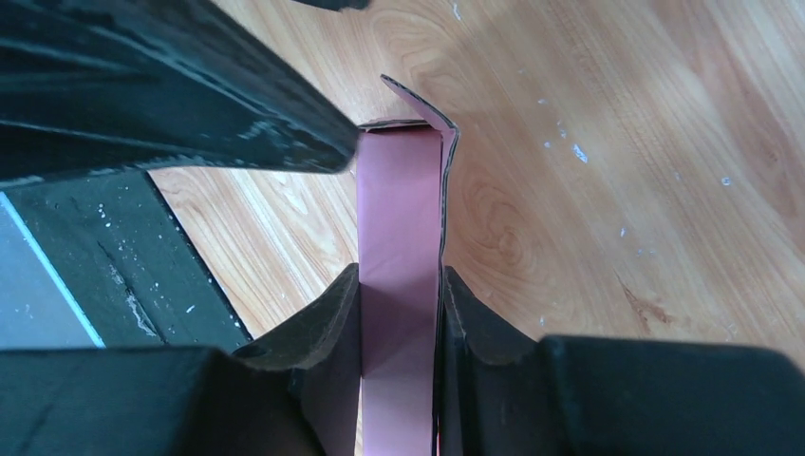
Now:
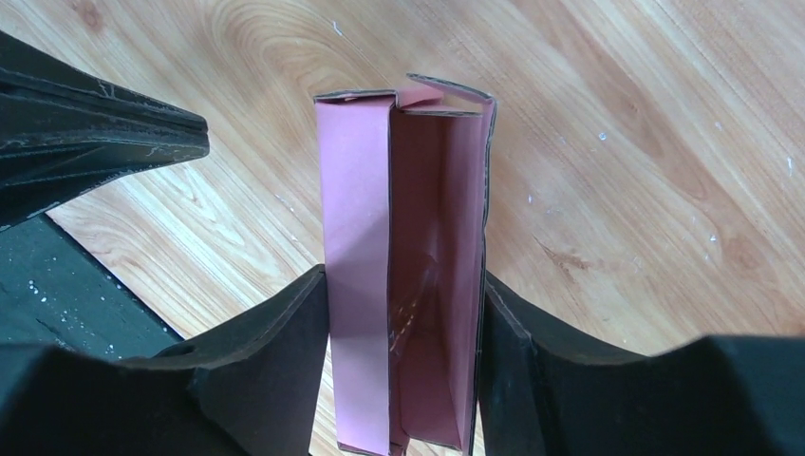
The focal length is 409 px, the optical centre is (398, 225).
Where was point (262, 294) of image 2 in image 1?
[313, 271]
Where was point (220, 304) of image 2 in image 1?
[269, 269]
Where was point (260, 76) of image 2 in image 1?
[365, 47]
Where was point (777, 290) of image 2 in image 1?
out of view
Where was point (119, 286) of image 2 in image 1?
[177, 228]
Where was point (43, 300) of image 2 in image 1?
[107, 225]
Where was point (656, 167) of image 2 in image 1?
[784, 229]
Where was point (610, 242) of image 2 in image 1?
[704, 301]
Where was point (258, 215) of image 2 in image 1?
[328, 187]
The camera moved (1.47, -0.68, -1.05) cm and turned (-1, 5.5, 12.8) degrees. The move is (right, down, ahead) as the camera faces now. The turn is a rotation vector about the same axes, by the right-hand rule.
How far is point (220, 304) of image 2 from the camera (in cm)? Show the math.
Match in image 1: (269, 269)
Lens distortion: small
With the camera's turn undone = (269, 269) rotated by (1, -5.5, -12.8) degrees = (238, 296)
Parallax in x = 238 - 220 = 18 px
Pixels from centre = 238 - 398 = -160 px
Depth = (focal length * move right - pixels from centre * move ahead) / parallax = (409 * 1.47 - (-160) * (-1.05)) / 18 = (601.23 - 168) / 18 = 433.23 / 18 = 24.1 cm
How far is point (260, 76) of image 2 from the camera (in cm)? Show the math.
Match in image 1: (365, 47)
Lens distortion: small
With the camera's turn undone = (365, 47) rotated by (1, -5.5, -12.8) degrees = (284, 52)
Parallax in x = 284 - 260 = 24 px
Pixels from centre = 284 - 398 = -114 px
Depth = (focal length * move right - pixels from centre * move ahead) / parallax = (409 * 1.47 - (-114) * (-1.05)) / 24 = (601.23 - 119.7) / 24 = 481.53 / 24 = 20.1 cm
